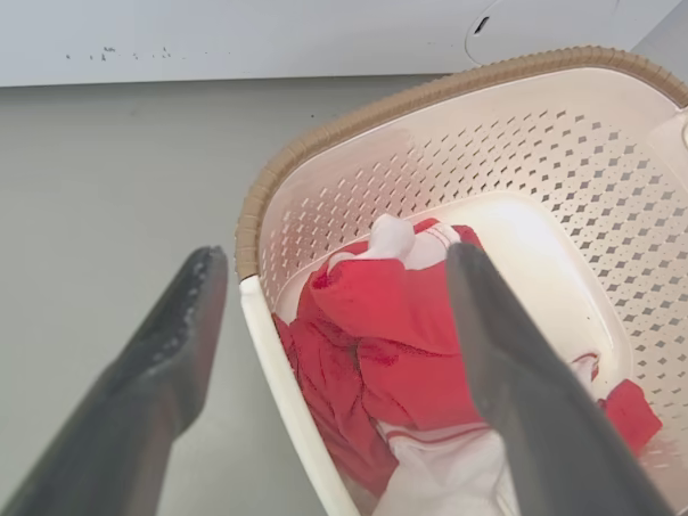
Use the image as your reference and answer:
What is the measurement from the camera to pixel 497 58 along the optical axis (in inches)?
18.40

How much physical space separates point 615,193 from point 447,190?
0.417 feet

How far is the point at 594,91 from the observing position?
362 mm

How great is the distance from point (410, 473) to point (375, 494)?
2.5 centimetres

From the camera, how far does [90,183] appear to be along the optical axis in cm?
43.9

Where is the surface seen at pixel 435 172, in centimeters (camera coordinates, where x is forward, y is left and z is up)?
(39.5, -6.5, 6.2)

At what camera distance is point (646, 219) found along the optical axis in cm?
40.8

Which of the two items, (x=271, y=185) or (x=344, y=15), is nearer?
(x=271, y=185)

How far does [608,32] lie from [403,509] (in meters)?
0.403

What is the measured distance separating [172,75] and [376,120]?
20.1cm

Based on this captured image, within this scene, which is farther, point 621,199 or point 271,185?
point 621,199

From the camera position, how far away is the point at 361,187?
35.5cm

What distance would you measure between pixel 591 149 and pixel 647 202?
0.056 metres

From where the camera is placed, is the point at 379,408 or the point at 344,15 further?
the point at 344,15

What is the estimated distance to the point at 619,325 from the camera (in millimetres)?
437

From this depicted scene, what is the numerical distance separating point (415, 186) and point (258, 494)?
0.228 m

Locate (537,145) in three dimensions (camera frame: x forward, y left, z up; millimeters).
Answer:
(415, -145, 86)

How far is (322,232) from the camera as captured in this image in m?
0.348

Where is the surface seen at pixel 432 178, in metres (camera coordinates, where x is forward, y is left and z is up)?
(0.400, -0.064, 0.058)

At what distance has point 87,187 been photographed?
43.8cm

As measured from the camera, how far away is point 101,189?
43.8cm
